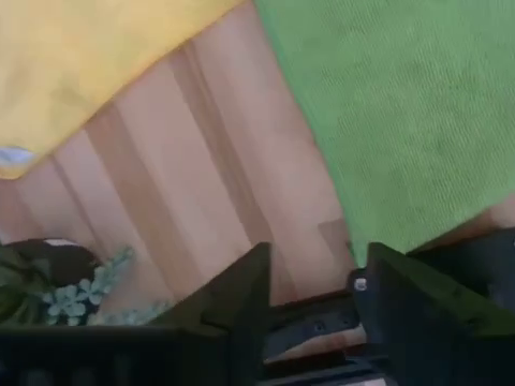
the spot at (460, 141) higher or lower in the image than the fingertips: higher
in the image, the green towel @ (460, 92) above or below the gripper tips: above
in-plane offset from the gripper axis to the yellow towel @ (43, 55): left 0.190 m and up 0.064 m
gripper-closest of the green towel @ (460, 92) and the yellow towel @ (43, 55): the green towel
